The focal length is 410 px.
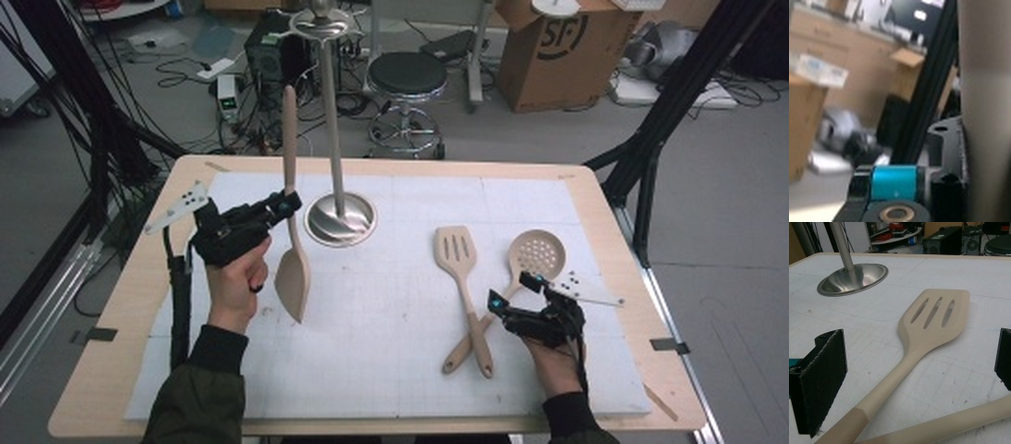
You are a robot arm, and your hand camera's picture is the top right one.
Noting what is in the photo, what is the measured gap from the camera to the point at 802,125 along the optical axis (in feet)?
6.599

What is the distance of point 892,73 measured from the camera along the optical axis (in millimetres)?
3464

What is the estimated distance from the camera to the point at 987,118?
9.3cm

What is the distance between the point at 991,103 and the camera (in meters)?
0.093

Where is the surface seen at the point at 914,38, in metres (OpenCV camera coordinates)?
(0.149, -0.656, 3.733)

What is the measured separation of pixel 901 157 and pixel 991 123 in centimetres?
146.5

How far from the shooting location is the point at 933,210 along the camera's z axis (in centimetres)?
8.0

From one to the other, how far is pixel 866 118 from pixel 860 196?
3.342 meters

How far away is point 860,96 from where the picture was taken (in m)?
3.330

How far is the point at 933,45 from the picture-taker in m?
1.461

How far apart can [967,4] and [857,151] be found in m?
2.459

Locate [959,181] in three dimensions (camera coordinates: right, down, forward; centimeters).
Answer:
(1.2, 1.4, 7.8)

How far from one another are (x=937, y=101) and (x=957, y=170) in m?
1.425

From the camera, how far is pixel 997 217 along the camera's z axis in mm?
93

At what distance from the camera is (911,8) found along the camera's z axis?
370.5 cm

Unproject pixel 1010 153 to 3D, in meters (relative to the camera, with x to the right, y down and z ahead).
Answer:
(0.026, 0.010, 0.093)
